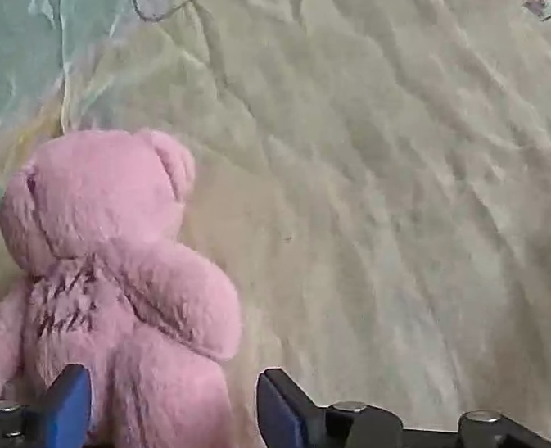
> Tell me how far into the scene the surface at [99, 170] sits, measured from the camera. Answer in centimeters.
That's 18.5 centimeters.
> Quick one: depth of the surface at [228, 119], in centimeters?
Around 23.0 centimeters.
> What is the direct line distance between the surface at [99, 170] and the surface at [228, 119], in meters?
Looks like 0.063 meters.
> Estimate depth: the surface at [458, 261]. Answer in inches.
The surface at [458, 261] sits about 6.3 inches away.
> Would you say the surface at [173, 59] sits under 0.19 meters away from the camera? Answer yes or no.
No.
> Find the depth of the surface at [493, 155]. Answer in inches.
Maybe 6.5 inches.
